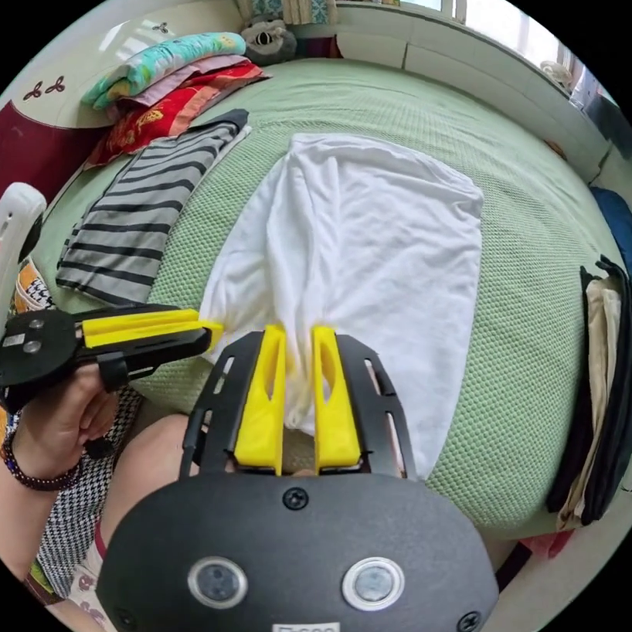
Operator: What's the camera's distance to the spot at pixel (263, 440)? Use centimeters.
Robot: 6.0 cm
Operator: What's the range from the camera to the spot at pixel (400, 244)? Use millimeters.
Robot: 205 mm
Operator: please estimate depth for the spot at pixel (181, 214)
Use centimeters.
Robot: 23.8 cm
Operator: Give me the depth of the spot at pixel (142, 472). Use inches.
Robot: 4.3 in
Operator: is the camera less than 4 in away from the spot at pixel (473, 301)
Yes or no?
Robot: no
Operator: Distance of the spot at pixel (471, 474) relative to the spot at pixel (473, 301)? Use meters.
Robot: 0.169 m
